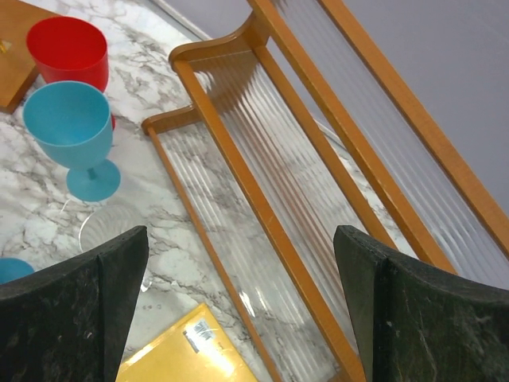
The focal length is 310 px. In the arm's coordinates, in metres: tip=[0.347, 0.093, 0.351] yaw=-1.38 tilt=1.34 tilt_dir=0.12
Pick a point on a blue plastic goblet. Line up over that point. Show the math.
Blue plastic goblet: pixel (66, 114)
Where the gripper would land: (181, 306)
Gap right in the picture: about -0.161 m
Gap up in the picture: about 0.194 m
Picture right, in the arm's axes = (cos(yaw), sin(yaw)) = (cos(-1.38), sin(-1.38)) = (0.190, -0.982)
Picture up, in the arm's axes = (-sin(yaw), cos(yaw)) = (0.982, 0.190)
Move = gap right * picture right + gap up * picture up = -0.161 * (0.190, -0.982) + 0.194 * (0.982, 0.190) = (0.160, 0.195) m
Target = tip + move = (0.347, 0.093) + (0.160, 0.195) = (0.507, 0.288) m
Distance to move = sqrt(0.160^2 + 0.195^2) = 0.252 m
Lined up before the move (within 0.02 m)? 0.252 >= 0.02, so no
